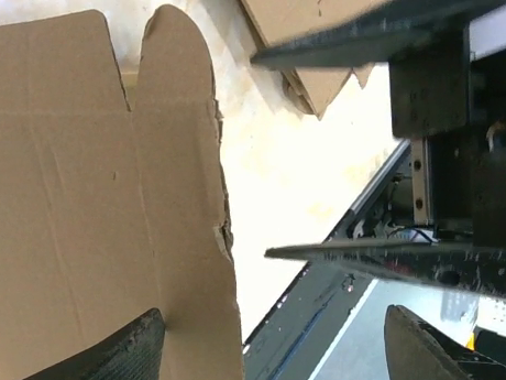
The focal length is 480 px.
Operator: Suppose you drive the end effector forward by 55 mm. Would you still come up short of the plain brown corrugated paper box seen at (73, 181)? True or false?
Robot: false
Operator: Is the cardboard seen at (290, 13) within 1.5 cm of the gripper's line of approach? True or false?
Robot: false
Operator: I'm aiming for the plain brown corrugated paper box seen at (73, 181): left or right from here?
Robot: Easy: left.
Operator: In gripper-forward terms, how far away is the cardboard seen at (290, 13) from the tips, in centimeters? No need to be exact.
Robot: Something like 28 cm.
